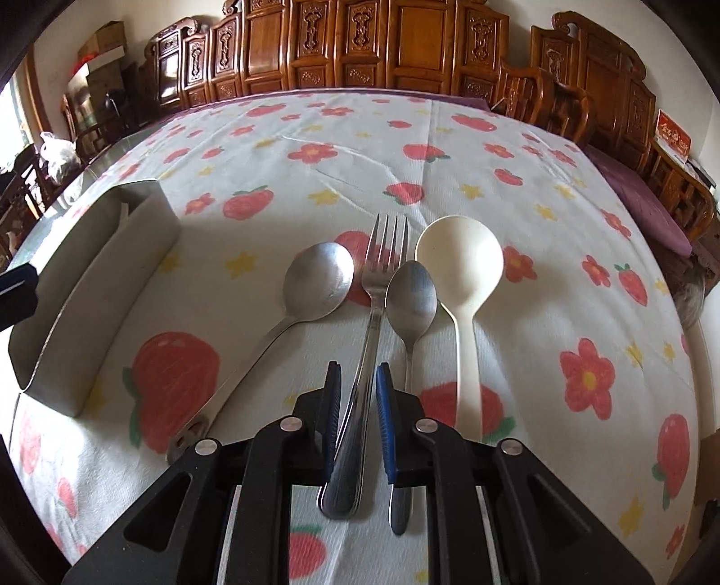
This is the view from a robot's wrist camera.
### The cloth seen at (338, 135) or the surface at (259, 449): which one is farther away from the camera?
The cloth seen at (338, 135)

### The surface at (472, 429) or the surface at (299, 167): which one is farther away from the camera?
The surface at (299, 167)

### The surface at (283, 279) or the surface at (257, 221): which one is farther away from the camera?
The surface at (257, 221)

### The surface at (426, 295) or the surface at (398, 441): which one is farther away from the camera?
The surface at (426, 295)

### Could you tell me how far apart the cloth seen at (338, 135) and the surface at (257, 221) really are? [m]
0.185 meters

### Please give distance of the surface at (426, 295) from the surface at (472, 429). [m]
0.077 meters

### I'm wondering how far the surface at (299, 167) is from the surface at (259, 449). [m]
0.270 meters

